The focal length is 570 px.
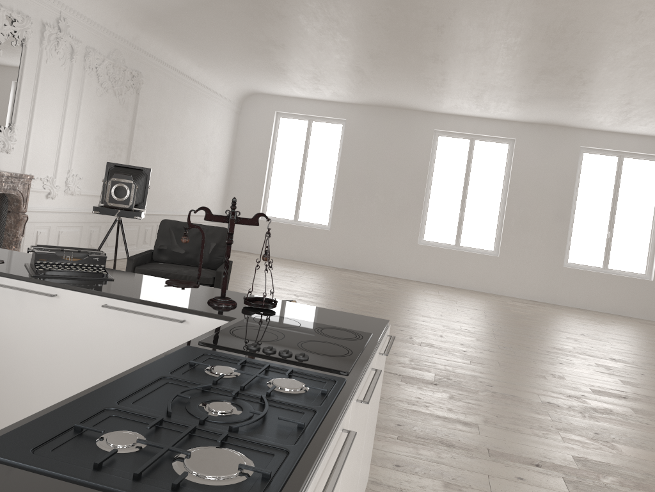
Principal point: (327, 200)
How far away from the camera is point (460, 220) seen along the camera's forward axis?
12778mm

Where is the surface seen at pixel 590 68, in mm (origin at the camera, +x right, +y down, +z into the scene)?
(3680, -1845, 7925)

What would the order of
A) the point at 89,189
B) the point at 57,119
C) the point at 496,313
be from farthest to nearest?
the point at 496,313, the point at 89,189, the point at 57,119

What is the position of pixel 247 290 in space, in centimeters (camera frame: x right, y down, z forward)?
(-117, 130, 822)

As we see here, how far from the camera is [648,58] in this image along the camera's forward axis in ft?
23.5

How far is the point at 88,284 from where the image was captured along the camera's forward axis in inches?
101

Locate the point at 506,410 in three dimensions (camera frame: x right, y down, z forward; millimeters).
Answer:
(1411, 1652, 4464)

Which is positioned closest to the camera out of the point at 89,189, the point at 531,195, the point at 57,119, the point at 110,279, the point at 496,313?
the point at 110,279

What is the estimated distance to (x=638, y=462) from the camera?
378 centimetres

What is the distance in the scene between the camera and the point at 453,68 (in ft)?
29.2

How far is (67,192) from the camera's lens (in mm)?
7885

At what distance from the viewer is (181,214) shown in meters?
11.4

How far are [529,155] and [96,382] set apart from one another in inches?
452

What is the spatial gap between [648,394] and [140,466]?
5956mm

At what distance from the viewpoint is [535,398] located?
492cm

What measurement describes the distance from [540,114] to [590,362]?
5986 mm

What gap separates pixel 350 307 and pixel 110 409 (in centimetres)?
700

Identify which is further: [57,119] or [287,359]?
[57,119]

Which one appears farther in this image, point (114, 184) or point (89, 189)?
point (89, 189)

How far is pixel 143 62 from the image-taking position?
9321 millimetres

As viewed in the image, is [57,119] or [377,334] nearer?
[377,334]

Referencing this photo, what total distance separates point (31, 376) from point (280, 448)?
1814 mm

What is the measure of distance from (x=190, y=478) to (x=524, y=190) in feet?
40.4
